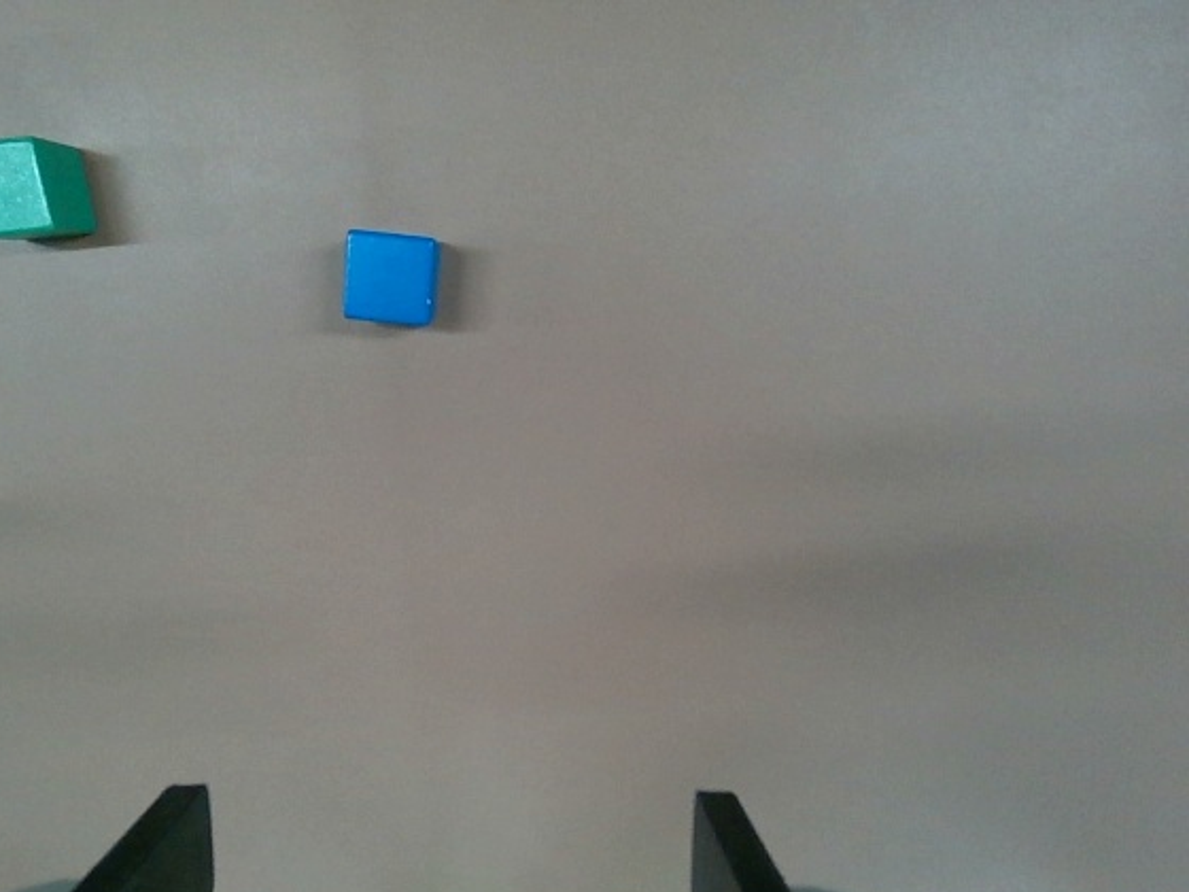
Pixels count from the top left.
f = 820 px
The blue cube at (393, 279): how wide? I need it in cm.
5.3 centimeters
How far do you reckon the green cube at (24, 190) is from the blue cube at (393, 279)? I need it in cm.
21.0 centimeters
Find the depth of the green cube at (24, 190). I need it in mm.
451 millimeters
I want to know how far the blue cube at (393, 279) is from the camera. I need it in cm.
46.2 centimeters
